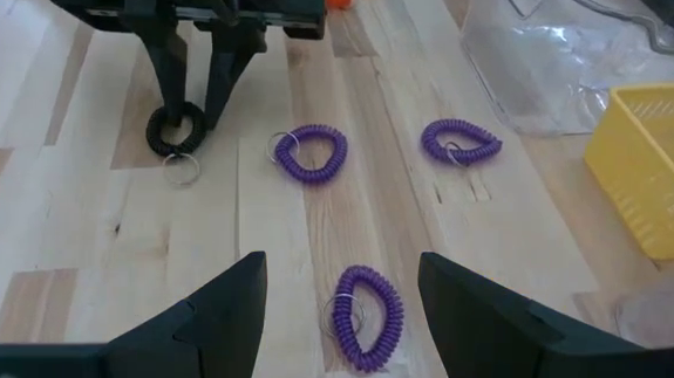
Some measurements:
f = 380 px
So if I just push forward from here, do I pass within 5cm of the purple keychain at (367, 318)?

no

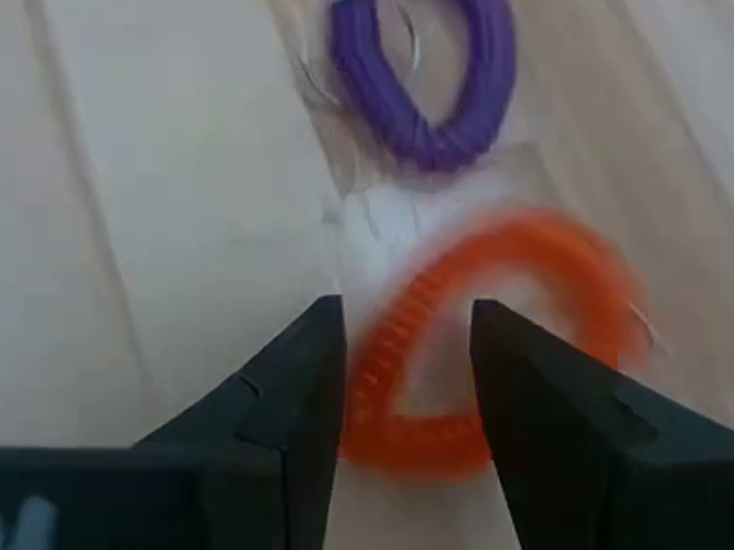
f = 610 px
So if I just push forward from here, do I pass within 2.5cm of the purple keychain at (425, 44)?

no

